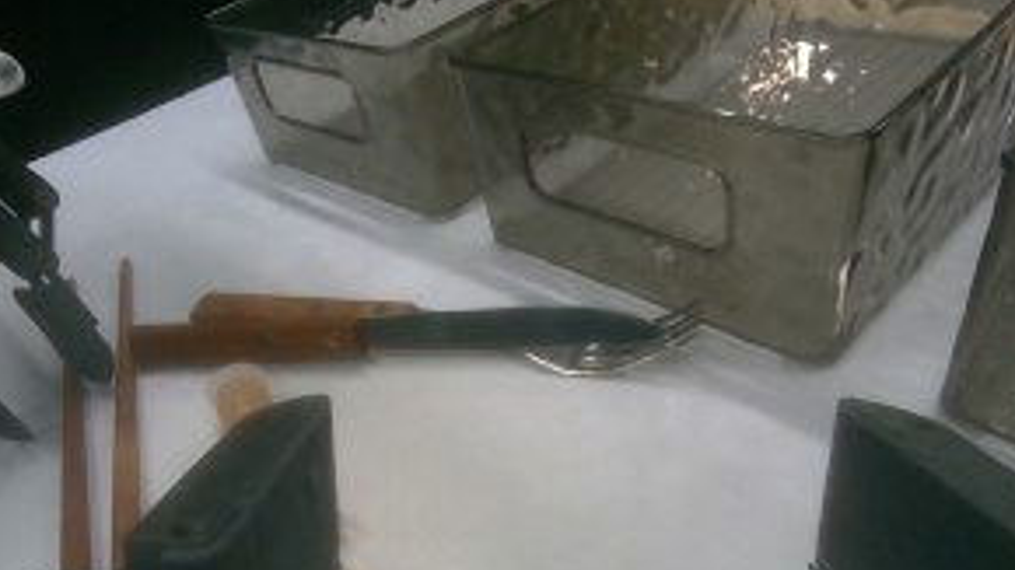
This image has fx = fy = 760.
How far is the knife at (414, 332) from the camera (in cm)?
28.4
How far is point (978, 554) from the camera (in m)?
0.07
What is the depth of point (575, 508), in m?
0.21
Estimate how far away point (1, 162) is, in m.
0.26
